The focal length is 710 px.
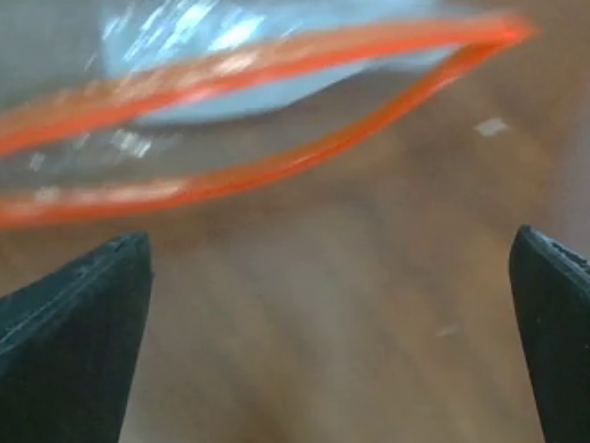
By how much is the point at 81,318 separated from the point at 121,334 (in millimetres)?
20

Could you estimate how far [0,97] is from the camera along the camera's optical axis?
27.2 centimetres

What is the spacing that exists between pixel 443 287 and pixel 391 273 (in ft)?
0.070

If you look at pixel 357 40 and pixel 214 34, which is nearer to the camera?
pixel 357 40

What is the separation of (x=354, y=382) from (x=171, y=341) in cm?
6.9

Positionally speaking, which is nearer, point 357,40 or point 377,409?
point 357,40

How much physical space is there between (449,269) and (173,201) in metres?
0.111

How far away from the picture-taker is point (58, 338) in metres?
0.103

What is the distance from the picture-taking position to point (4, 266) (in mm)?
260

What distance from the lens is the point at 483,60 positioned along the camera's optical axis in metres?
0.298

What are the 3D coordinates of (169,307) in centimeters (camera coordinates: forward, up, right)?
(26.4, -3.1, -4.5)

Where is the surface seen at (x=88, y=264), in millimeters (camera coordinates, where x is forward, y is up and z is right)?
(124, -7, -35)

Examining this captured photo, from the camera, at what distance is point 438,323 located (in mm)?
274

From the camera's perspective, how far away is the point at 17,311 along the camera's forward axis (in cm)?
10.2

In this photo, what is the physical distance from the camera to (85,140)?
27.2 centimetres

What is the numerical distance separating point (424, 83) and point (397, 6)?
0.131ft

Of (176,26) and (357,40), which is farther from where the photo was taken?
(176,26)

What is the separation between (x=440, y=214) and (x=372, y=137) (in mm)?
42

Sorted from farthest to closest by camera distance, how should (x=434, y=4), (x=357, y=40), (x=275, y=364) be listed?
(x=434, y=4), (x=275, y=364), (x=357, y=40)

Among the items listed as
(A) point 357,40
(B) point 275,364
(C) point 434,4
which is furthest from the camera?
(C) point 434,4

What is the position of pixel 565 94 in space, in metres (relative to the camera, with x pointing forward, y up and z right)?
(0.299, 0.056, 0.119)

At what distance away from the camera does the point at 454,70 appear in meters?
0.285

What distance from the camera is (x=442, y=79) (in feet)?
0.940
